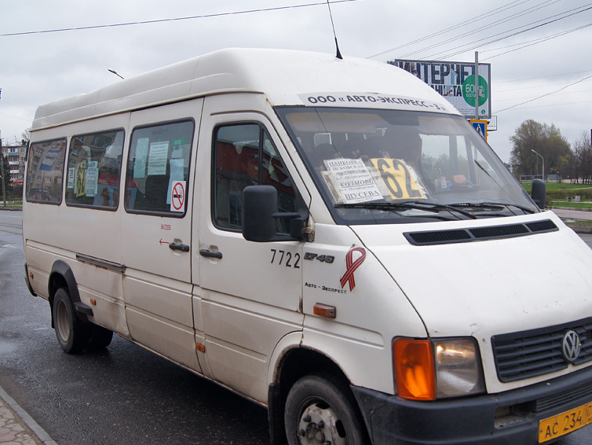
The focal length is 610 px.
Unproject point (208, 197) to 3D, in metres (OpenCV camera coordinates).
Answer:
(-0.60, -0.17, 4.21)

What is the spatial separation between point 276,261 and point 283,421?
0.98 meters

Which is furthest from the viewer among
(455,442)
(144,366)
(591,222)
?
(591,222)

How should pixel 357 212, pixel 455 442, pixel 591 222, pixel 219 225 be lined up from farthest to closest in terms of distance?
pixel 591 222 → pixel 219 225 → pixel 357 212 → pixel 455 442

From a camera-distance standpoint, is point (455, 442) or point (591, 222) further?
point (591, 222)

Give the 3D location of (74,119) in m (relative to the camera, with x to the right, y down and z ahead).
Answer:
(-2.32, -1.08, 6.57)

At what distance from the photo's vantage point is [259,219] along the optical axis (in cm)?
324

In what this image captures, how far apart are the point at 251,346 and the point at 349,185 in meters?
1.19

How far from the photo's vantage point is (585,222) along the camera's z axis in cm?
2475

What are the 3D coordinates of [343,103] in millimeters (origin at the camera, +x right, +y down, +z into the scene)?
(305, -760, 3888)

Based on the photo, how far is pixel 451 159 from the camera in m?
4.04

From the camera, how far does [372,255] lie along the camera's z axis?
3.01m

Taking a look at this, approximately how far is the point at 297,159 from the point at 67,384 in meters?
3.59

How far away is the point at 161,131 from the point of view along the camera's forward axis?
4.91 meters

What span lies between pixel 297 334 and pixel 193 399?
2132 millimetres

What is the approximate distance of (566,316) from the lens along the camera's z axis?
304 cm

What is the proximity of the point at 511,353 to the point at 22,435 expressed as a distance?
135 inches

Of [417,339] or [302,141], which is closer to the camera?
[417,339]

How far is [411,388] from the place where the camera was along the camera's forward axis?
2812 mm

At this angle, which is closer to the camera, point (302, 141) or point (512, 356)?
point (512, 356)

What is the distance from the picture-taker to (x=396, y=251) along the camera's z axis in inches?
119

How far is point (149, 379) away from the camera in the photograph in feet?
19.0

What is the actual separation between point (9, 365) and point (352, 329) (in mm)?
4787
